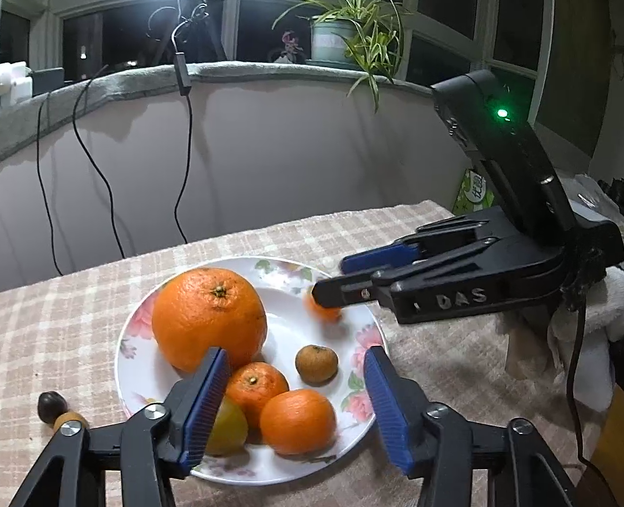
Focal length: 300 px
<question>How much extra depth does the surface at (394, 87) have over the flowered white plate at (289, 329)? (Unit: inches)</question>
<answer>11.5 inches</answer>
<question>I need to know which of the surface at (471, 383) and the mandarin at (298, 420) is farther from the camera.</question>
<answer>The surface at (471, 383)</answer>
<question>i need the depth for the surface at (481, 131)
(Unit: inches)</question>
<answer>4.1 inches</answer>
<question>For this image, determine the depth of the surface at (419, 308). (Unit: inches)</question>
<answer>4.8 inches</answer>
